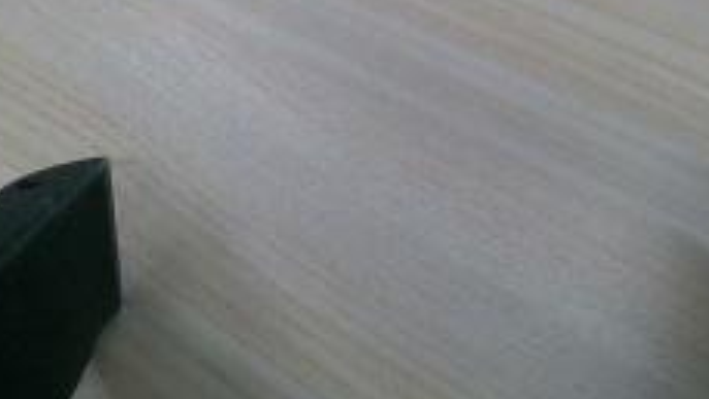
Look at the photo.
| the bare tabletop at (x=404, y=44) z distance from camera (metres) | 0.119 |
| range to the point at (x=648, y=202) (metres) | 0.107 |
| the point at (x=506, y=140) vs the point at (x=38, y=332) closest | point at (x=38, y=332) |
